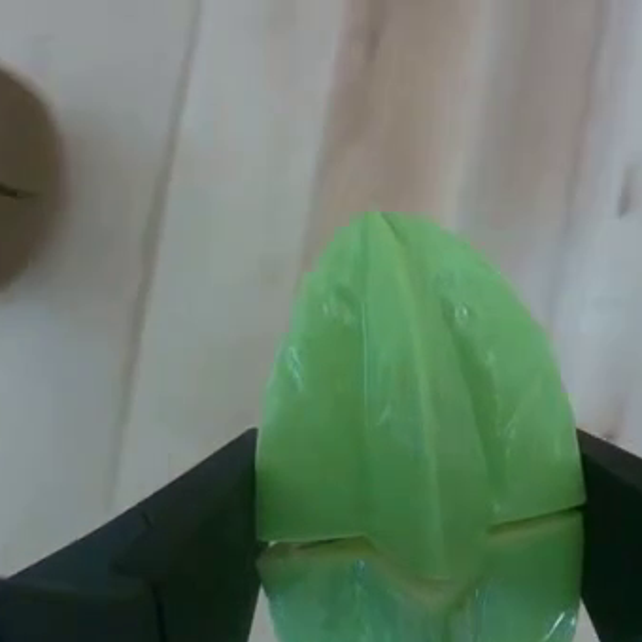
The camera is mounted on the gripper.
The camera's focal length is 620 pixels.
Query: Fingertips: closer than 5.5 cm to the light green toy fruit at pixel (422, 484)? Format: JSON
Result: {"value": true}
